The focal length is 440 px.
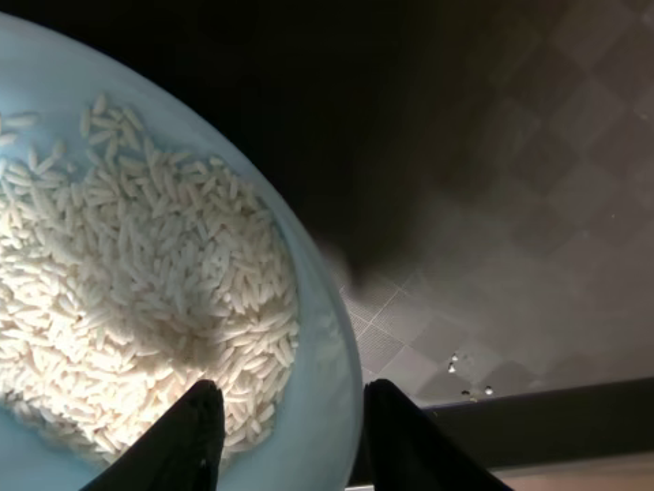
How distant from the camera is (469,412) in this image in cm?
13.3

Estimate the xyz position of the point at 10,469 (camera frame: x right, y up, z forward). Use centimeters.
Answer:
(-8.0, -5.7, 10.4)

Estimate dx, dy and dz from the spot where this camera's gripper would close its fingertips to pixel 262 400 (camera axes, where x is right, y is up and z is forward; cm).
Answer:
(-0.6, -0.2, 0.8)

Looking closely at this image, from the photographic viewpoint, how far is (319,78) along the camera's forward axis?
0.311ft

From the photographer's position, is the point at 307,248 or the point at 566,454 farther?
the point at 566,454

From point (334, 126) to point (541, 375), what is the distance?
3.57 inches

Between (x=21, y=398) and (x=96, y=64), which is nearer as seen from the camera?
(x=96, y=64)

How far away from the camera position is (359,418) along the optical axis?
8.6 cm

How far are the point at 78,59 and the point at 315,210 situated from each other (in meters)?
0.059

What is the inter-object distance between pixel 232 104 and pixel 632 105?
8.6 cm

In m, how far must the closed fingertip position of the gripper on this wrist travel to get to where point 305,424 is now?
0.007

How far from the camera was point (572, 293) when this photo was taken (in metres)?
0.119

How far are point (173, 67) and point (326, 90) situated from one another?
3.3 centimetres

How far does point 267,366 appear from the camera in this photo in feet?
0.333

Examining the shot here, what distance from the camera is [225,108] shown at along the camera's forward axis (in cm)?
9.6

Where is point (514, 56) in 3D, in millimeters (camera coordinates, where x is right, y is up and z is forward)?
(39, 39, 95)

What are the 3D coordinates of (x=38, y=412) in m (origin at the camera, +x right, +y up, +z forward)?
(-0.075, -0.044, 0.108)

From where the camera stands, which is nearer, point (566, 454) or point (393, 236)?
point (393, 236)

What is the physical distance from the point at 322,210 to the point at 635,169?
7.2cm

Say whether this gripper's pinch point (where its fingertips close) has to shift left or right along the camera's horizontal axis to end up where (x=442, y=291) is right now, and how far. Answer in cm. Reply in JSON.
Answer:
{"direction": "right", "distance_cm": 3.9}

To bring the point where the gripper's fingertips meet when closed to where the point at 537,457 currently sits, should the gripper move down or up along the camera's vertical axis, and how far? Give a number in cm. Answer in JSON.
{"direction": "down", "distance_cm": 3.0}

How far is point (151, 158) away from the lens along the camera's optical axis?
0.093m

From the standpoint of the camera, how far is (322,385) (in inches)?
3.69

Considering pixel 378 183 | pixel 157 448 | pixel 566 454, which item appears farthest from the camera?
pixel 566 454

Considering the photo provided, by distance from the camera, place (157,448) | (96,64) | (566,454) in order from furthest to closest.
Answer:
(566,454), (96,64), (157,448)

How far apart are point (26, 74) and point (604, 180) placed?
0.416 ft

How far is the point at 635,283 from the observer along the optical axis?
118 millimetres
